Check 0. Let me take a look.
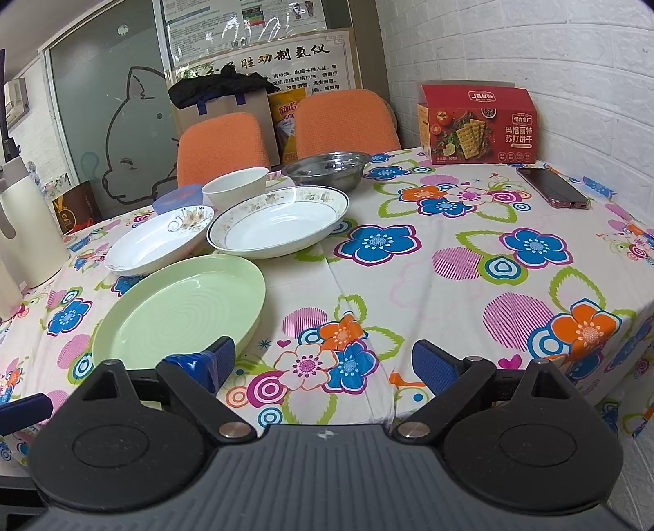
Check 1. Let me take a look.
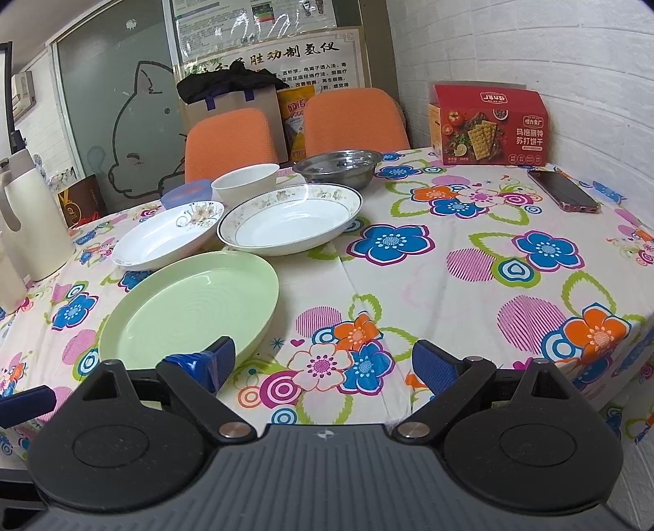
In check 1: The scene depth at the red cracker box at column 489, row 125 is 45.3 centimetres.
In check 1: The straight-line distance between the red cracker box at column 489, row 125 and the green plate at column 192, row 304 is 54.5 centimetres.
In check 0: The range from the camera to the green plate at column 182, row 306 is 28.0 centimetres.
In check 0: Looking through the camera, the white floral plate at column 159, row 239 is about 43.0 centimetres away.
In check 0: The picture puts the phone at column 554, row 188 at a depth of 35.7 centimetres.
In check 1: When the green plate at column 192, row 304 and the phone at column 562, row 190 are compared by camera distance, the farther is the phone.
